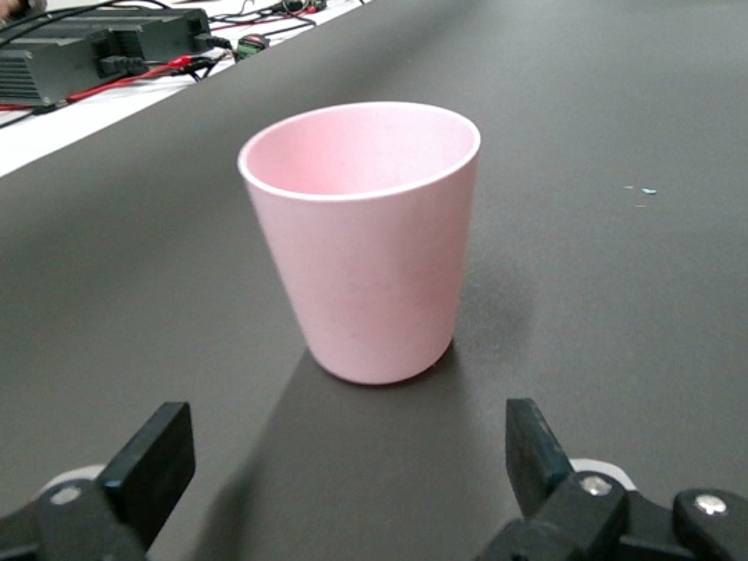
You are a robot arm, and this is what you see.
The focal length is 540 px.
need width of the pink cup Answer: roughly 6 centimetres
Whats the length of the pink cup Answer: roughly 10 centimetres
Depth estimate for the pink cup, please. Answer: roughly 15 centimetres
